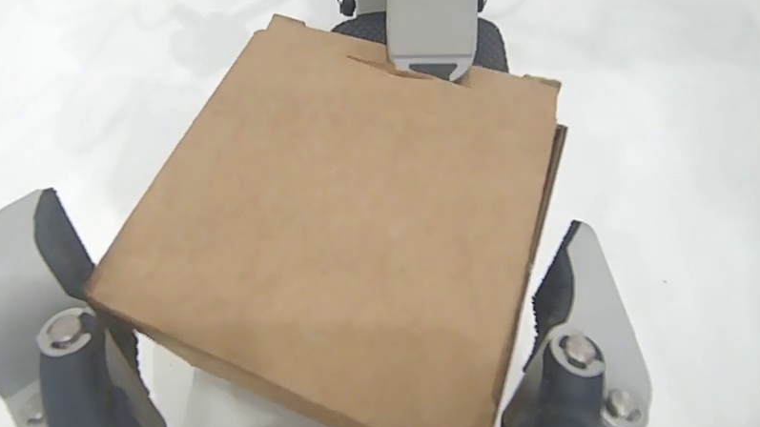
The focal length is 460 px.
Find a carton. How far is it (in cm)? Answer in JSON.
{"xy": [341, 224], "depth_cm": 9.9}
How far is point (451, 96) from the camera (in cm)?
11.7
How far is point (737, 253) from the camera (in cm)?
18.6
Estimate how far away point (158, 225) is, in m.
0.096
